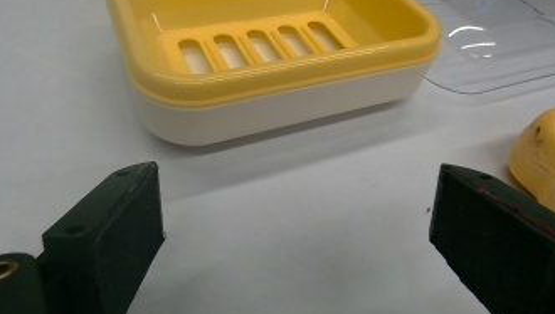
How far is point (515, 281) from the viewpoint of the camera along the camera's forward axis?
0.071 m

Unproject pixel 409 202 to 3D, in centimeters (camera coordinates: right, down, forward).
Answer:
(5.0, 1.7, 14.1)

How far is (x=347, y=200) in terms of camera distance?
0.138 meters

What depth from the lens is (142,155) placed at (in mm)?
139

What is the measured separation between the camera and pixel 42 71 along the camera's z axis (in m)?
0.162

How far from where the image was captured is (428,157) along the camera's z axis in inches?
6.21

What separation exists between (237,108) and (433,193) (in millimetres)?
83

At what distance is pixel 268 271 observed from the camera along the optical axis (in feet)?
0.382

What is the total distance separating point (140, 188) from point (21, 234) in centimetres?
6.5

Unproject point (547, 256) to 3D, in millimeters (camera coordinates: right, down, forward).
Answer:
(47, 17, 64)

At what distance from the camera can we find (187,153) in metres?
0.142

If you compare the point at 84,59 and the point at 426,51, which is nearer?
the point at 426,51

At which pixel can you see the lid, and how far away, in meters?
(512, 31), 0.240 meters

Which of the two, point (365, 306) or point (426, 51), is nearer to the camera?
point (365, 306)

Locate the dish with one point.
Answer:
(266, 54)

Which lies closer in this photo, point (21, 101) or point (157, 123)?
point (157, 123)

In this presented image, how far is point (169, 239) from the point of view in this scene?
0.390ft

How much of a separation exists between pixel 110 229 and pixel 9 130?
0.108m

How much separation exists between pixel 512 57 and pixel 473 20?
0.040m
